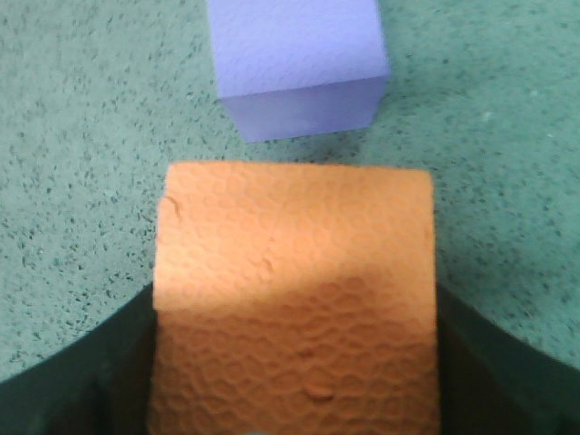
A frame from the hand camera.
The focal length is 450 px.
(1) If you measured straight from the point at (x=119, y=365) to the point at (x=59, y=273) with a ruler, what would you get? Give it in mm. Digits only.
Solution: 159
(2) If you measured straight from the point at (x=380, y=170) to the point at (x=24, y=71) with a ruler, what would you get? Give it in mm. Digits only.
Solution: 212
(3) If you measured straight from the point at (x=567, y=226) to the point at (x=140, y=213) with a ruler, what would you get? Give it in mm. Digits only.
Solution: 196
(4) Can you tell how much farther the camera is from the point at (x=24, y=71) than from the point at (x=119, y=365)? Give it in mm. Digits only.
Solution: 150
